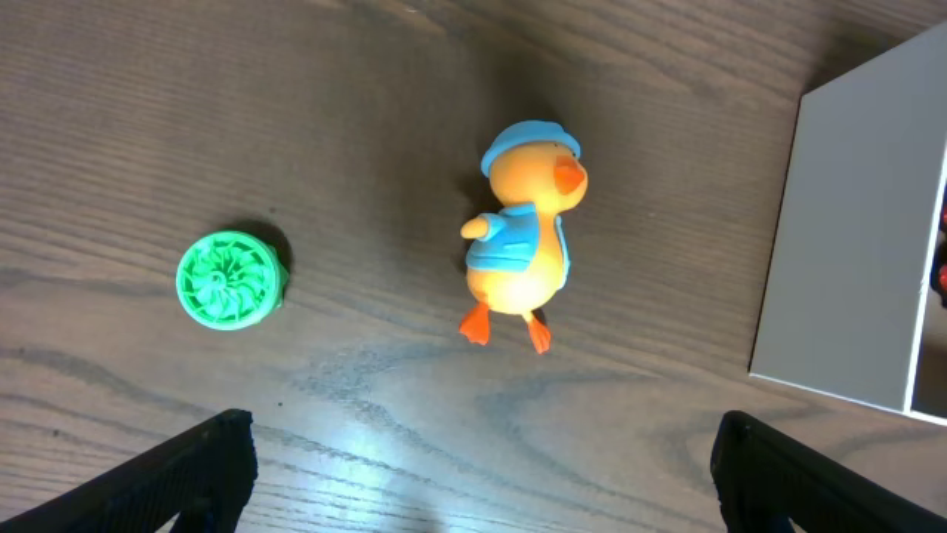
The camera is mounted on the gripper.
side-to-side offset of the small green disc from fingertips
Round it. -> 13 centimeters left
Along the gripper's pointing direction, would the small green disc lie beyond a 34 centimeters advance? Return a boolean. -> False
